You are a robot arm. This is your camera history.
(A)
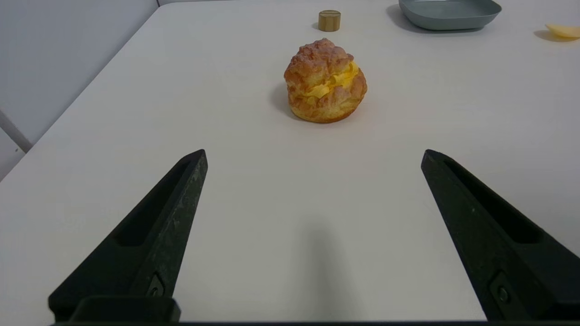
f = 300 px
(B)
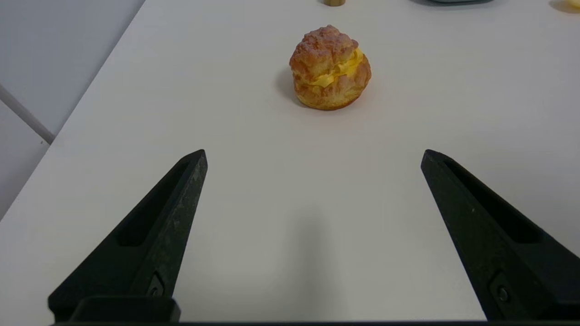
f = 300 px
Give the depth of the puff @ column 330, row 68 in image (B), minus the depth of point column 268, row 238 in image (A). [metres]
0.069 metres
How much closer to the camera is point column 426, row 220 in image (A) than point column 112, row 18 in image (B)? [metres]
0.190 metres
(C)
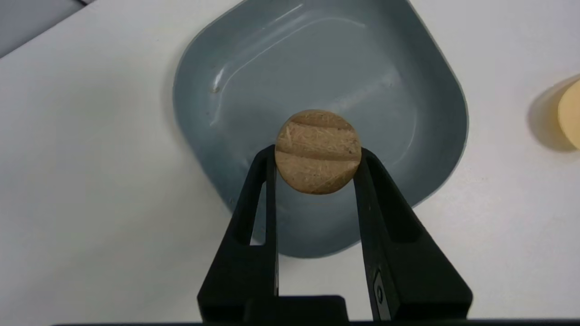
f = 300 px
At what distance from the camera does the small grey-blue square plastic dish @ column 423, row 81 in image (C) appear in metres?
0.171 metres
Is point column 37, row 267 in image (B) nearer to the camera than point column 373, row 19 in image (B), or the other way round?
point column 37, row 267 in image (B)
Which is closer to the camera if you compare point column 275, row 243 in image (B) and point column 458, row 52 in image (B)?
point column 275, row 243 in image (B)
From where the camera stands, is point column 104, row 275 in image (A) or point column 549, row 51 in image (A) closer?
point column 104, row 275 in image (A)
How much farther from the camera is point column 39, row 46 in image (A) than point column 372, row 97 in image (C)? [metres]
0.108 metres
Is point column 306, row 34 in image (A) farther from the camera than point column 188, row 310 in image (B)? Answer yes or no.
yes
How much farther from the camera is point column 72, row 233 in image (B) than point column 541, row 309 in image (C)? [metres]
0.043 metres
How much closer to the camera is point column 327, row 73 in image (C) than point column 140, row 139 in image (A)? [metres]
0.095 metres
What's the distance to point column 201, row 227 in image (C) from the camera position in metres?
0.180 metres
